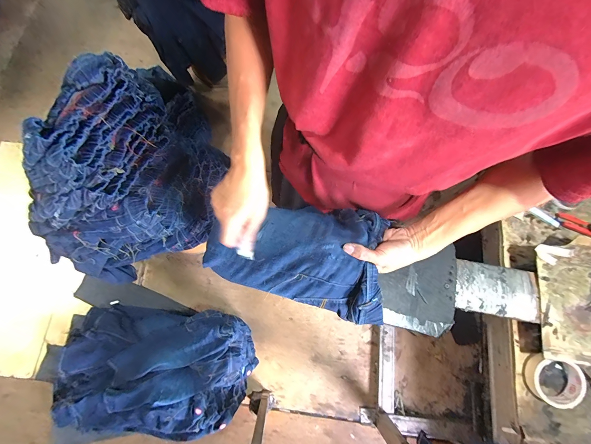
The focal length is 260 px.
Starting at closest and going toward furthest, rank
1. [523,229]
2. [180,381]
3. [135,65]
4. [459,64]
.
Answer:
[459,64] < [523,229] < [180,381] < [135,65]

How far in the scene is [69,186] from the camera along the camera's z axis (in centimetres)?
60.5

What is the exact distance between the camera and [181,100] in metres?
1.560

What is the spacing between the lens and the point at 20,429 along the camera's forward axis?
4.061 ft

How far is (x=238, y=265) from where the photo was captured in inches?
20.33

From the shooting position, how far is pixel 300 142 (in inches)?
17.21

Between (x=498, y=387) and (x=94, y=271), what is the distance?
124.2cm

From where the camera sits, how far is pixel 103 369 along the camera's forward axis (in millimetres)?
1173

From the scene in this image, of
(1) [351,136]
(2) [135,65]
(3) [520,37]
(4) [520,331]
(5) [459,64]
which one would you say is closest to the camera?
(3) [520,37]

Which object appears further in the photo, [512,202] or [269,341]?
[269,341]

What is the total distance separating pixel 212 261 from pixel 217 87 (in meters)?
1.655

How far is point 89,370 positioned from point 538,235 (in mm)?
1700

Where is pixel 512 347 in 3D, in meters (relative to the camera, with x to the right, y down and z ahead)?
(0.442, 0.254, 0.536)

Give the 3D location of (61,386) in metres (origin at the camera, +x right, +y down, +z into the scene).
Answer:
(-1.089, 0.767, 1.229)

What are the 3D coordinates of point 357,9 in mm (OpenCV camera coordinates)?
(51, -172, 214)

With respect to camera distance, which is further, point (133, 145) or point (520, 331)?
point (133, 145)

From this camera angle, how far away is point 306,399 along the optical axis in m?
1.247

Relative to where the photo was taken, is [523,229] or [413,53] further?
[523,229]

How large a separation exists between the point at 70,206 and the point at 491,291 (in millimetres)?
951

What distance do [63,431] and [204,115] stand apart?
5.784 feet

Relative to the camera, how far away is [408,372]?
1.280 m

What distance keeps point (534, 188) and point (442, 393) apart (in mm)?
1280

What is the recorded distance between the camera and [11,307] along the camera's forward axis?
1.434 metres
